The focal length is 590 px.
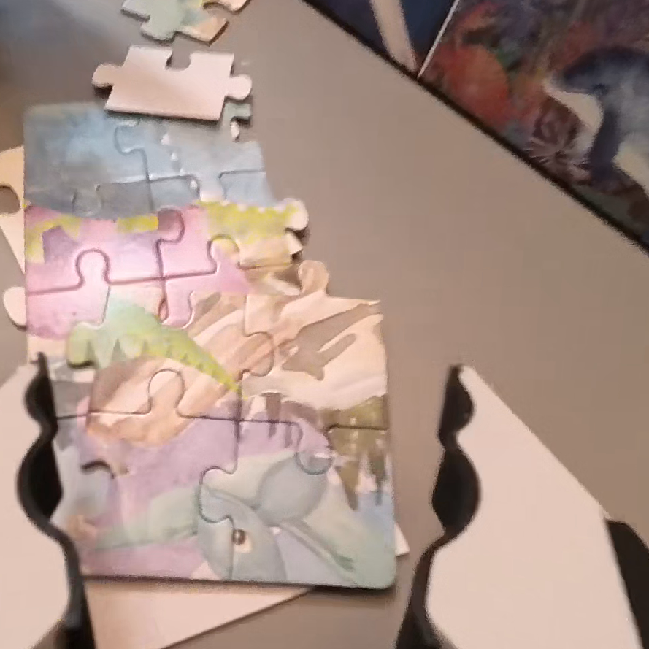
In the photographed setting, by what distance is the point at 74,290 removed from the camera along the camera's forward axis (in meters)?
0.194

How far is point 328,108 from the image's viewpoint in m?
0.264

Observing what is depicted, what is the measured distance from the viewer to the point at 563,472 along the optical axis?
0.098 meters

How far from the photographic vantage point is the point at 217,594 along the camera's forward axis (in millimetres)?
148

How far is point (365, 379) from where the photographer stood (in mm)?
192

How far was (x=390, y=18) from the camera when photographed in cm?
27.9

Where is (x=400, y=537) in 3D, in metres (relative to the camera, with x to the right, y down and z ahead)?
(0.021, 0.063, 0.167)

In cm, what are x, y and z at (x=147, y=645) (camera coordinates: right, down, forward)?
(-4.7, 8.4, 13.7)

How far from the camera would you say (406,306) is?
0.212 m

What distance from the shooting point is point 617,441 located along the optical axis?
195mm

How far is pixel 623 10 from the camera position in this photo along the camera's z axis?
228mm
